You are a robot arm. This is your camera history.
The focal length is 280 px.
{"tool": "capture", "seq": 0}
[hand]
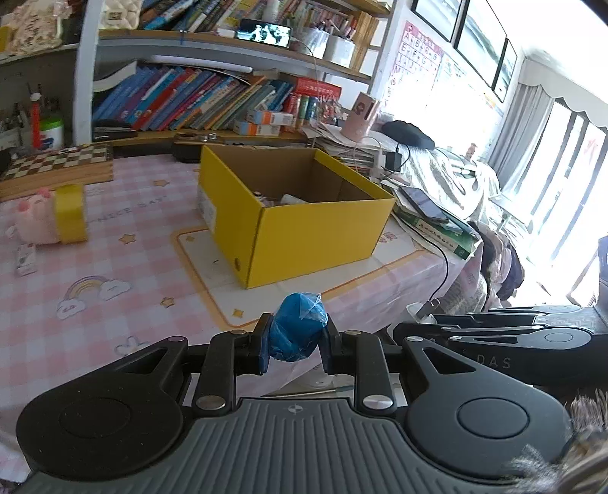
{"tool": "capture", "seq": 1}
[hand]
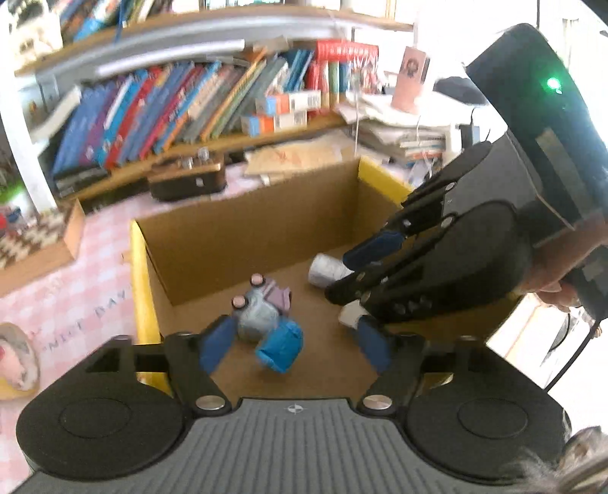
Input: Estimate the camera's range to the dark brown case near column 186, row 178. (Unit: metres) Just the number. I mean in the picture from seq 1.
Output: 0.433
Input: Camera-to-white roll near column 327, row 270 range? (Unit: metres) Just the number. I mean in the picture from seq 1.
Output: 0.286
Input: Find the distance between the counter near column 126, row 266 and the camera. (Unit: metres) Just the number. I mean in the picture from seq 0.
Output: 0.330
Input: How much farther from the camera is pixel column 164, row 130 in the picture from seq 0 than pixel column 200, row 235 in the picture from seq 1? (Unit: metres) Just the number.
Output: 0.453
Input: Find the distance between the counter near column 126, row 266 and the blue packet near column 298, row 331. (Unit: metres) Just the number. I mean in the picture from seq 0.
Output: 0.307
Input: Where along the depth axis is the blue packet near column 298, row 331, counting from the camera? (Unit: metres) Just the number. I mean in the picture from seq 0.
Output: 0.122
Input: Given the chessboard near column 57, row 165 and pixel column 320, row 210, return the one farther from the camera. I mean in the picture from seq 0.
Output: chessboard near column 57, row 165
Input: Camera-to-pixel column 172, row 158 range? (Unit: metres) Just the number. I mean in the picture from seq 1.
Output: 0.457
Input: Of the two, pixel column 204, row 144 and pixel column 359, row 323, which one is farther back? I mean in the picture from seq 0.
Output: pixel column 204, row 144
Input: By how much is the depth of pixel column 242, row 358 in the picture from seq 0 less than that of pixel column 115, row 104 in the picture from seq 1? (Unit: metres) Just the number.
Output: 0.333
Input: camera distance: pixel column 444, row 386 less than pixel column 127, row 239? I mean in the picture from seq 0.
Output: yes
